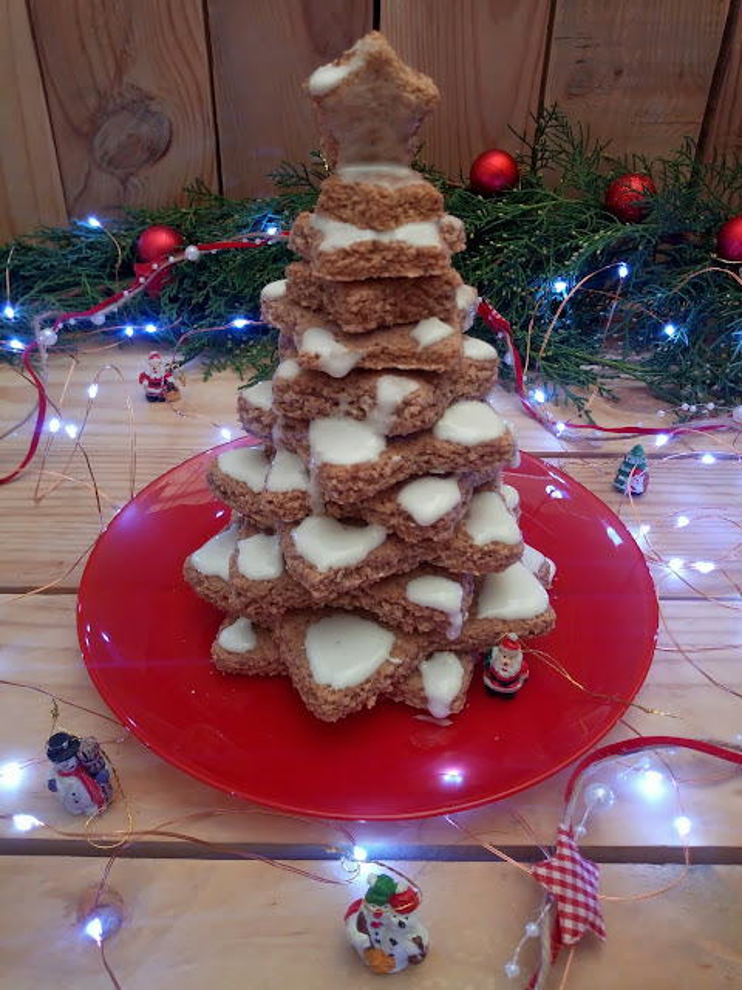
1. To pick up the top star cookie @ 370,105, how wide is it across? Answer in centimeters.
4.7 centimeters
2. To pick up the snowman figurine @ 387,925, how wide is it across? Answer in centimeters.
2.6 centimeters
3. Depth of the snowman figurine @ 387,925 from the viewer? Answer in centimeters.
37.1 centimeters
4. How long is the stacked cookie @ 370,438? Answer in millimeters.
263 millimeters
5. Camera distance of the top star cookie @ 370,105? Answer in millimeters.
377 millimeters
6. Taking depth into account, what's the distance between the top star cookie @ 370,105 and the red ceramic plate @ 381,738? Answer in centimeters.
24.2 centimeters
